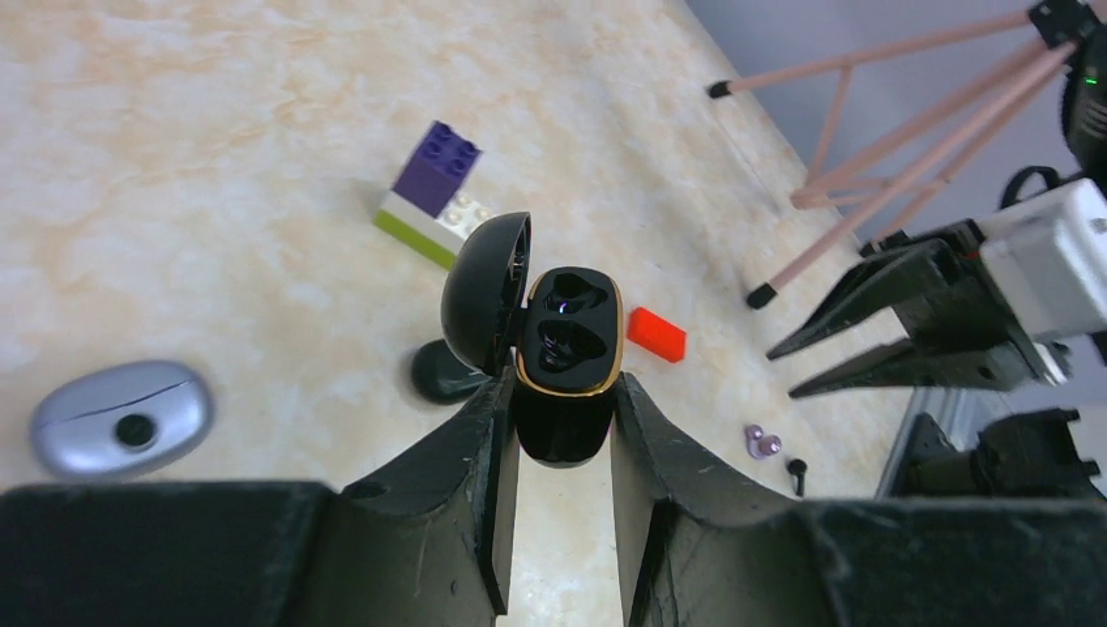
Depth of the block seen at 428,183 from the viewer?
31.8 cm or so.
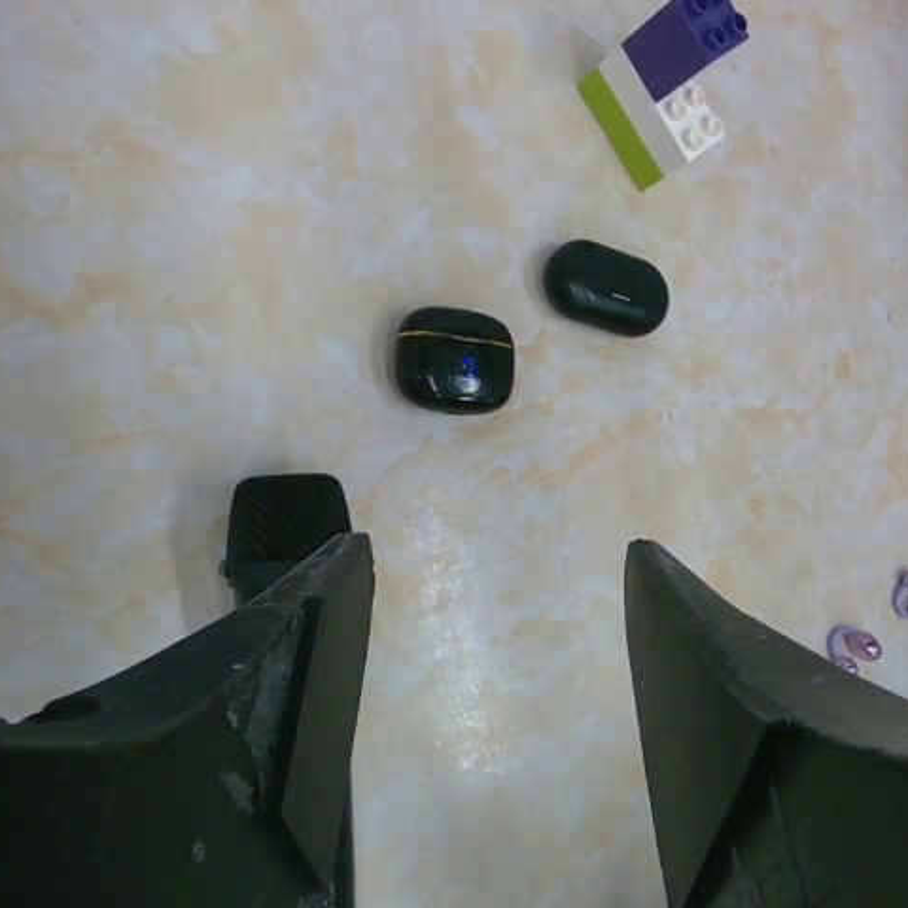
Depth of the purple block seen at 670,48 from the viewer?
36.5 cm or so.
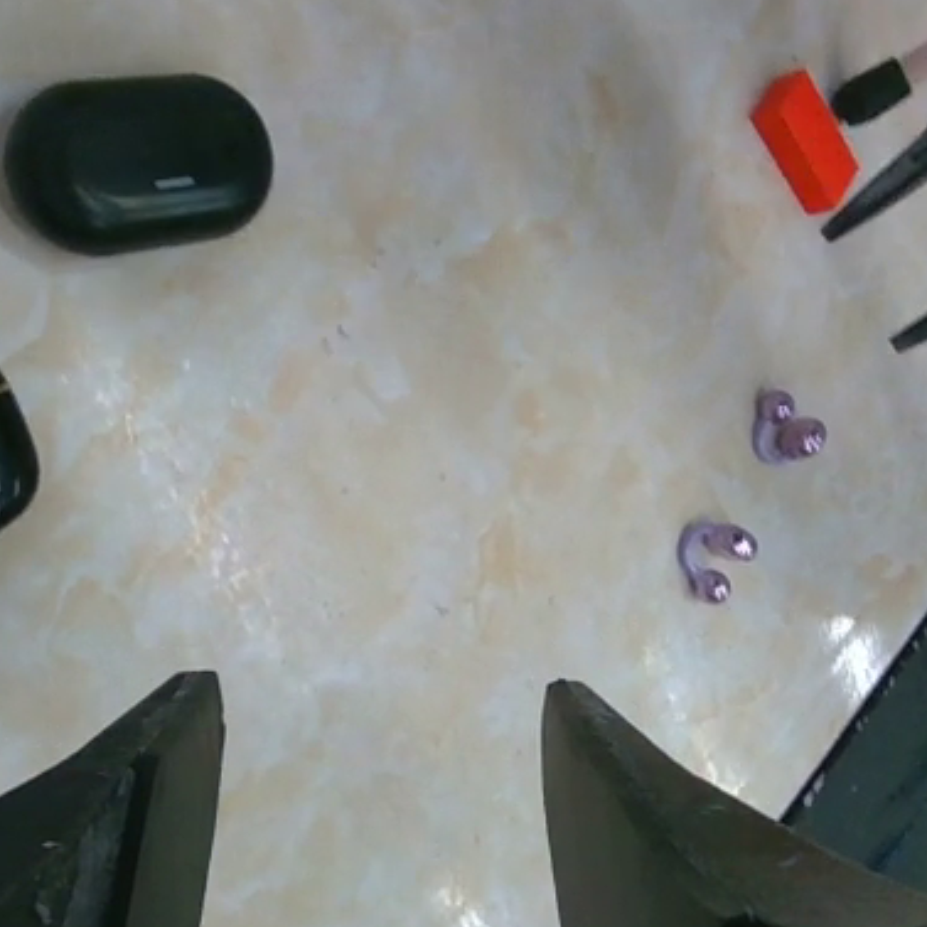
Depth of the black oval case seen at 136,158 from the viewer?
24.3 cm or so.
